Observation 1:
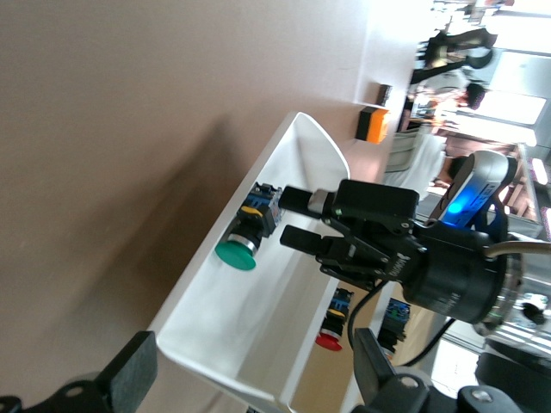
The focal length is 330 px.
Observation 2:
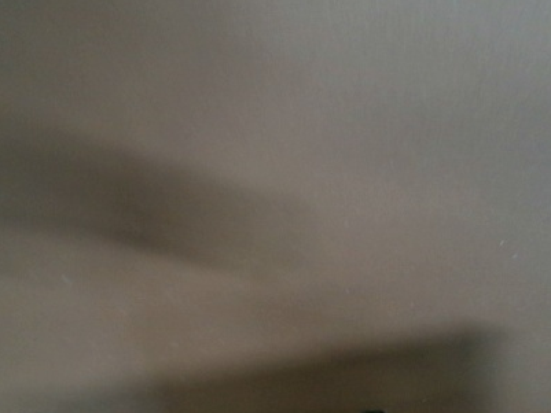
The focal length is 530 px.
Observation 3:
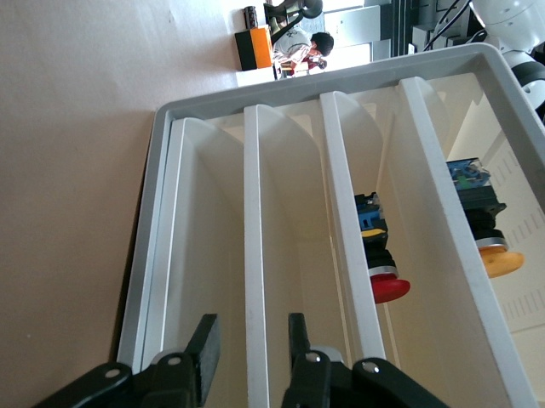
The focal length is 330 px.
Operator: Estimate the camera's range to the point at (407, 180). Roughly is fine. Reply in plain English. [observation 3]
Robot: About 27cm.
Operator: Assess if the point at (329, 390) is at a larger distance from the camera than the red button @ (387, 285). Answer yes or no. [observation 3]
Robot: No
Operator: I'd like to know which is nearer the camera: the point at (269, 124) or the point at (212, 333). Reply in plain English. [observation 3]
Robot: The point at (212, 333), it seems.
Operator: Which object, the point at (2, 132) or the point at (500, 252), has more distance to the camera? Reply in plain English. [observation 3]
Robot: The point at (500, 252).
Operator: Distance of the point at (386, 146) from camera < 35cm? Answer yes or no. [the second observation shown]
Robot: Yes
